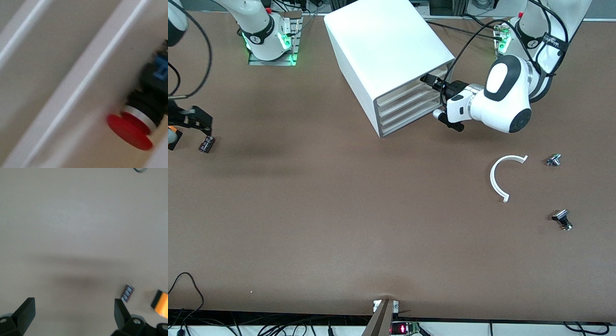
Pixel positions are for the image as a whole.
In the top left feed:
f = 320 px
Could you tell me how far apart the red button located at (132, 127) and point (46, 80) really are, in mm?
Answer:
around 73 mm
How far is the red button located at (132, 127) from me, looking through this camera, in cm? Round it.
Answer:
around 21 cm
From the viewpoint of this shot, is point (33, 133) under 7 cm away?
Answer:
no
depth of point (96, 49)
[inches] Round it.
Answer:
around 7 in
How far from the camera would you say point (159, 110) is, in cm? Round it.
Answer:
around 21 cm
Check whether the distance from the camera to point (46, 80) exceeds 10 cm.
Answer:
yes
